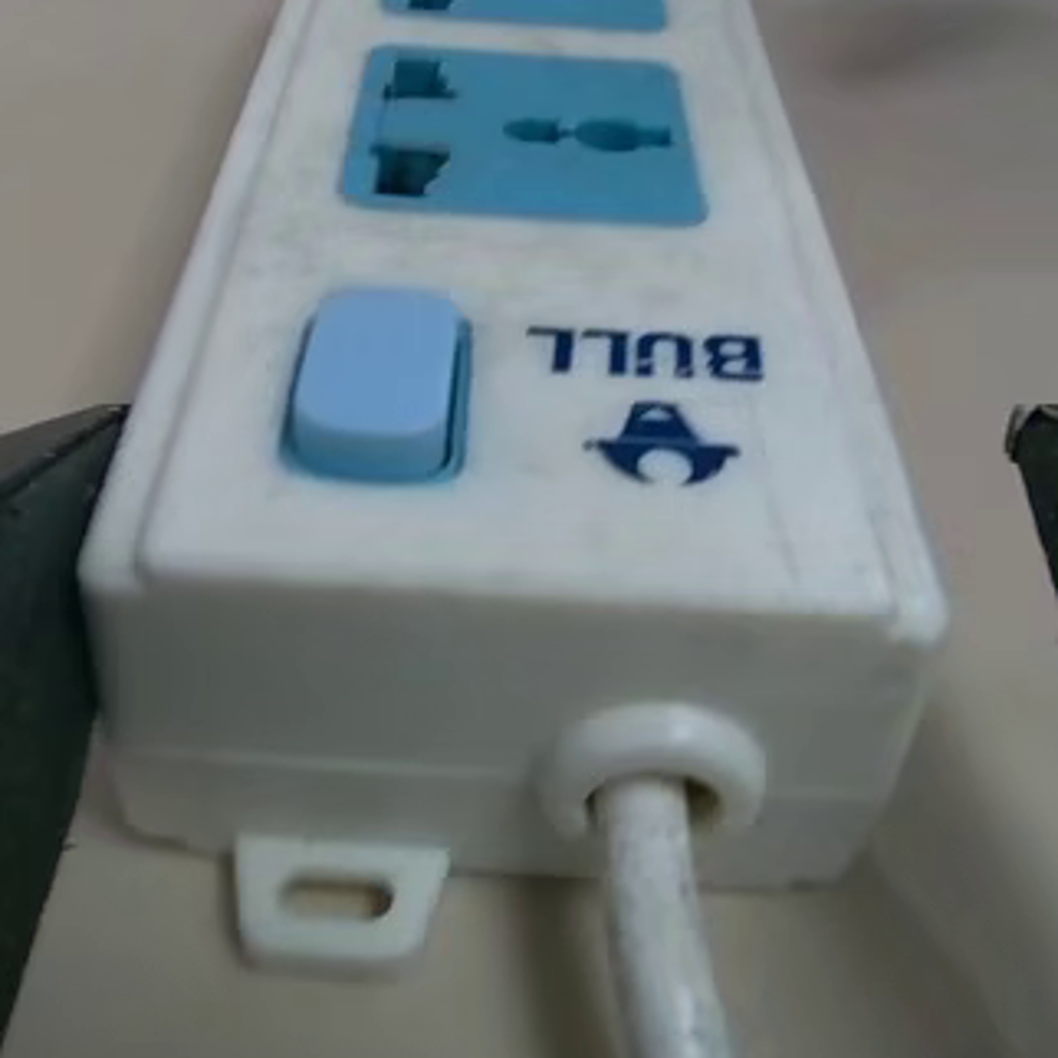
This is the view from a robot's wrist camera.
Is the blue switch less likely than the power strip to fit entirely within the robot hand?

no

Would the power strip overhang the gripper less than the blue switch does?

no

